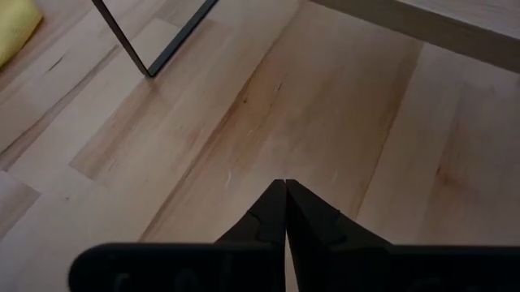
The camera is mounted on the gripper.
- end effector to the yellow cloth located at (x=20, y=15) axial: 20.6 centimetres
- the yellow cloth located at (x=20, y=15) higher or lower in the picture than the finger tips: higher
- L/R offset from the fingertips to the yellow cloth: 26.3 centimetres left
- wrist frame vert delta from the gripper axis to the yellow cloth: 9.3 centimetres up
